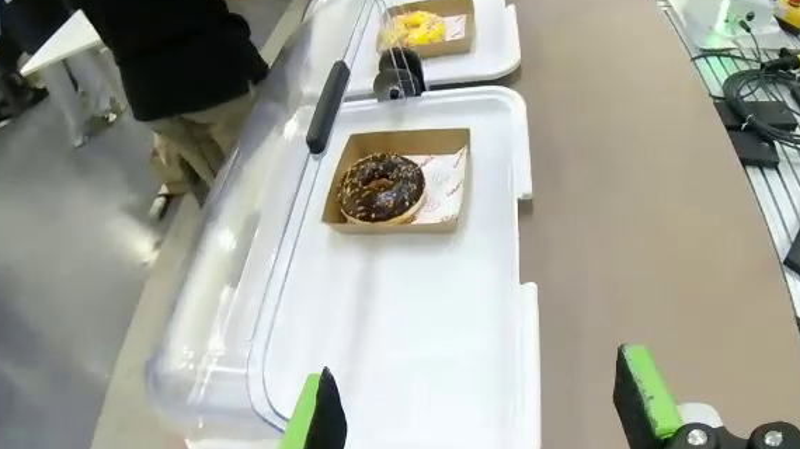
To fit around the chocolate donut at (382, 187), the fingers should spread 9 cm.
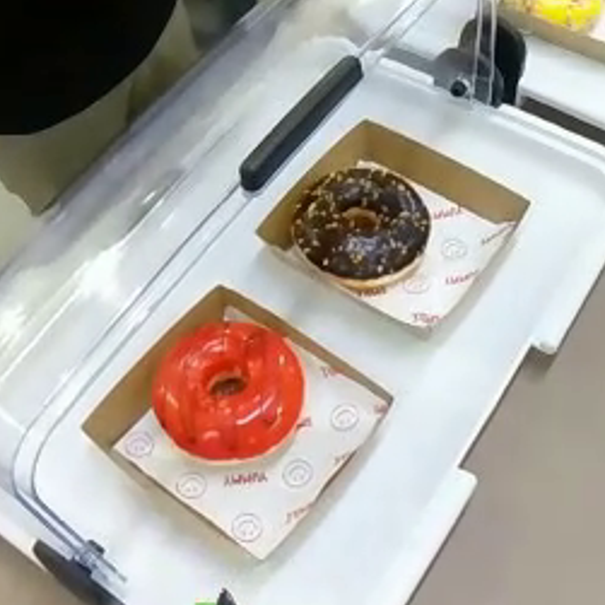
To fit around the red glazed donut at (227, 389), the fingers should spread 9 cm.
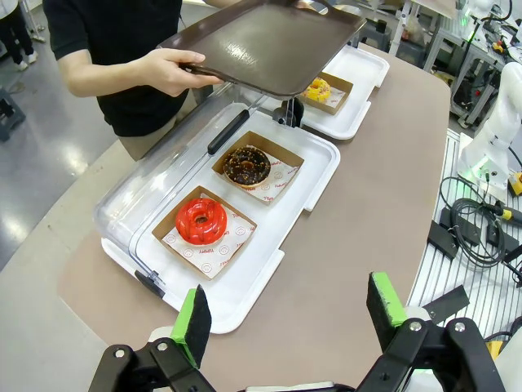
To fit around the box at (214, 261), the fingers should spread 14 cm.
